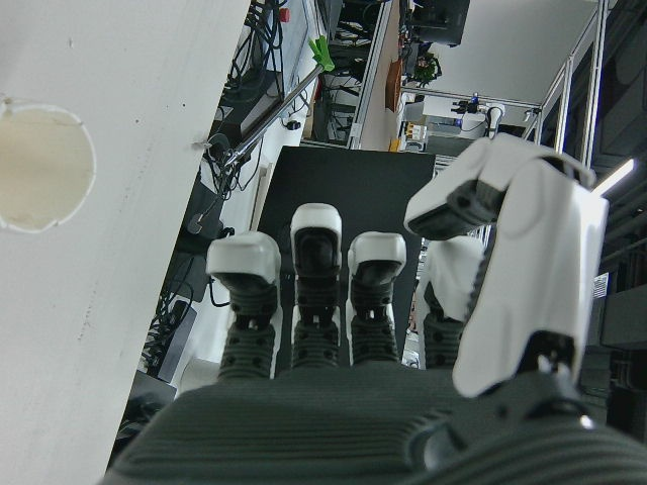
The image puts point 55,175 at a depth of 0.301 m.
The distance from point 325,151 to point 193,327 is 0.445 m.
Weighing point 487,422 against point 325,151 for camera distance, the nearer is point 487,422.
